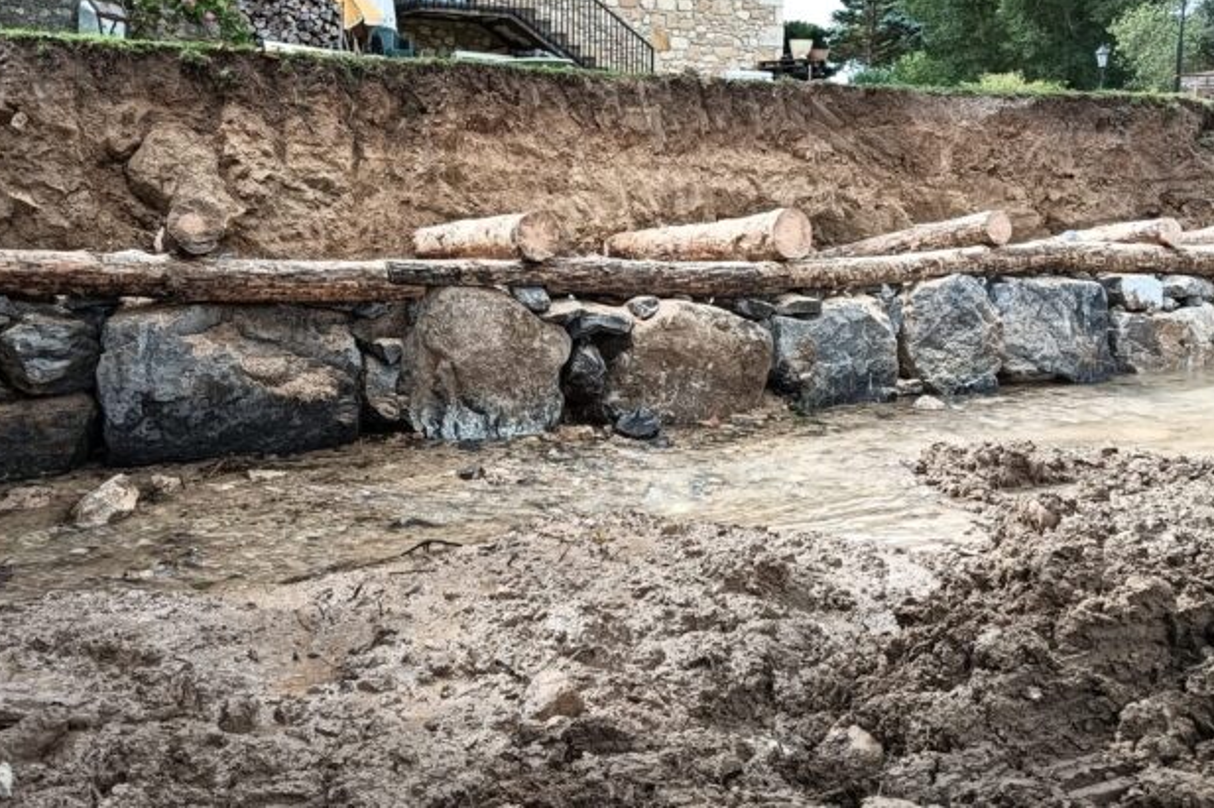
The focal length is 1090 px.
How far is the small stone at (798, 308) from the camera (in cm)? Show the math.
Opposite edges: (774, 303), (821, 309)
True size ≈ 32.7 cm
Size in the image = sqrt((821 - 774)^2 + (309 - 303)^2) = 47 px
Distance from the camera = focal length * true size / size in the image = 1090 * 32.7 / 47 = 758.4 cm
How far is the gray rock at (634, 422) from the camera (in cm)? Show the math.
Opposite edges: (612, 422), (662, 426)
True size ≈ 30.9 cm
Size in the image = sqrt((662 - 612)^2 + (426 - 422)^2) = 50 px
Distance from the camera = focal length * true size / size in the image = 1090 * 30.9 / 50 = 673.6 cm
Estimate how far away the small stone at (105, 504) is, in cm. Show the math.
Opposite edges: (74, 525), (137, 484)
True size ≈ 33.9 cm
Size in the image = sqrt((137 - 74)^2 + (525 - 484)^2) = 75 px
Distance from the camera = focal length * true size / size in the image = 1090 * 33.9 / 75 = 492.7 cm
